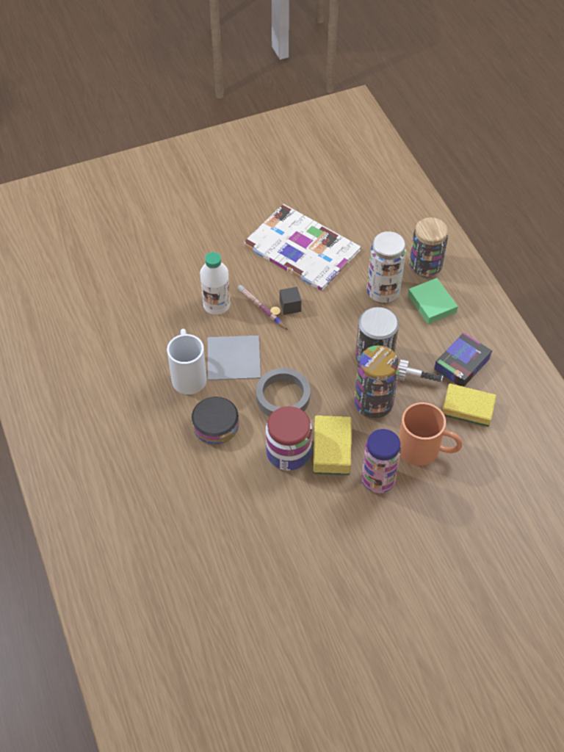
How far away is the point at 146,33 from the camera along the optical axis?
12.536ft

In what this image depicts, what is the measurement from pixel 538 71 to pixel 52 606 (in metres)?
2.458

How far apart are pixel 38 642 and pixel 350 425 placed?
43.16 inches

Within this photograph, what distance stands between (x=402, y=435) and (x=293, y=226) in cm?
57.3

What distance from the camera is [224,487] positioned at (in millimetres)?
1861

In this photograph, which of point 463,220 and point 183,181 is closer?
point 183,181

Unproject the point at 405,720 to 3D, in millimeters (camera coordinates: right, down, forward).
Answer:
(191, 531, 1629)

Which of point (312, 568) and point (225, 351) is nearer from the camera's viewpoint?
point (312, 568)

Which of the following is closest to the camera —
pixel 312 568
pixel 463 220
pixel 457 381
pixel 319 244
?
pixel 312 568

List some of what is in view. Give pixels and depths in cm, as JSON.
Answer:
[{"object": "can", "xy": [377, 330], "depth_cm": 192.0}, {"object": "box", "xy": [432, 300], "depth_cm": 207.1}]

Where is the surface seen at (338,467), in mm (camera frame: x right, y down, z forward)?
(100, 160, 1852)

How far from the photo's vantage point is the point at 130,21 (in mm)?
3859

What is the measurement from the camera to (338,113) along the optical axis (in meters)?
2.409

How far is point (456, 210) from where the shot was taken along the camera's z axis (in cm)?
332.6

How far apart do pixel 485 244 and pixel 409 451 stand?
1540 millimetres

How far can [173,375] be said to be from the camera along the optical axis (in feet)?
6.365

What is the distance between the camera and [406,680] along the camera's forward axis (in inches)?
65.56

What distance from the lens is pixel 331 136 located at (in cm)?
236.5
